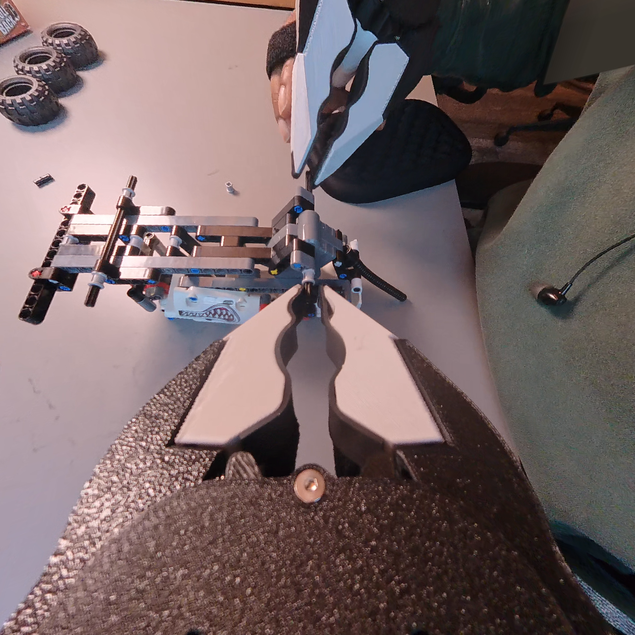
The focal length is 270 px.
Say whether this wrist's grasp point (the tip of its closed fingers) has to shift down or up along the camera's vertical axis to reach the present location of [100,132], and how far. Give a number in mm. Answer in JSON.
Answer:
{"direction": "up", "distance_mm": 194}

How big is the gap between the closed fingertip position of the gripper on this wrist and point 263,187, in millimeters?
187

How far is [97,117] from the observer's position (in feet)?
1.012

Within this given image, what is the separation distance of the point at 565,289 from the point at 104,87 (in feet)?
1.727

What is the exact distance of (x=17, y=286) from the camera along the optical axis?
223 mm

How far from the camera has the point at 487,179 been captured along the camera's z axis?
0.397m

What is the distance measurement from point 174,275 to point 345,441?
6.41 inches

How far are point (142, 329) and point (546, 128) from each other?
77.46 inches

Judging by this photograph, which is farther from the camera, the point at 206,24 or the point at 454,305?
the point at 206,24

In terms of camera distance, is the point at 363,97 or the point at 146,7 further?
the point at 146,7

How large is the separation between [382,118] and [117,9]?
0.525 metres

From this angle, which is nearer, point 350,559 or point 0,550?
point 350,559

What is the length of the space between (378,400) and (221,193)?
0.278 m

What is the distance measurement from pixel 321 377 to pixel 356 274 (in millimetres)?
84

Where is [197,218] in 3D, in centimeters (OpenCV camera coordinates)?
(-7.7, -6.4, 17.2)

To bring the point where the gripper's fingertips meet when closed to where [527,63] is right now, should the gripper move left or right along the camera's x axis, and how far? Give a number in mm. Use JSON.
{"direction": "right", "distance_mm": 221}

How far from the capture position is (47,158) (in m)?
0.279

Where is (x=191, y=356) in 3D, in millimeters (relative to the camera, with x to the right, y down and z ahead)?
(-99, 31, 209)

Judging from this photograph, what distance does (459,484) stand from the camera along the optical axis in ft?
0.184

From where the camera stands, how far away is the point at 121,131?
0.302 metres

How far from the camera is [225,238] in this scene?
16.9cm

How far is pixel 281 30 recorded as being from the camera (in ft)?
0.648

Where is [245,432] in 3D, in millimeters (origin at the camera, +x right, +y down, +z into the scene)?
(-18, 28, 66)

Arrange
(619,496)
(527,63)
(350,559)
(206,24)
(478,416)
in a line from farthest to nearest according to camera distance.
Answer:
(206,24), (527,63), (619,496), (478,416), (350,559)

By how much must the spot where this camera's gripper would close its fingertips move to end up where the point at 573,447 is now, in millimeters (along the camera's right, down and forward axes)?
(155, 93, 8)

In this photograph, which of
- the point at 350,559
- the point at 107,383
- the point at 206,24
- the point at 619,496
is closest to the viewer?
the point at 350,559

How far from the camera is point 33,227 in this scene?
0.809 ft
